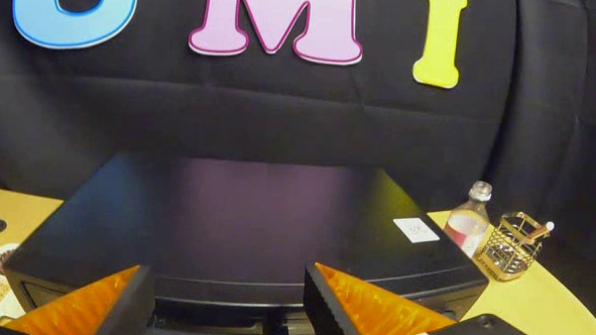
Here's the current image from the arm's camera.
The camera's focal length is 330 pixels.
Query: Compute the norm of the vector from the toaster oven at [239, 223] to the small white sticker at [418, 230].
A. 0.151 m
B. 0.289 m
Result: A. 0.151 m
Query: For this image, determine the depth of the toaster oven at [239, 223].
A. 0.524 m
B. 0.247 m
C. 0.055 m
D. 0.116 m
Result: B. 0.247 m
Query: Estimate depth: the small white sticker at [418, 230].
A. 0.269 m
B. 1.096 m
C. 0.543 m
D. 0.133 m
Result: A. 0.269 m
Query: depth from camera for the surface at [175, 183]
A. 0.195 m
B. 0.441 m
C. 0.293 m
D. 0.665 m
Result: C. 0.293 m
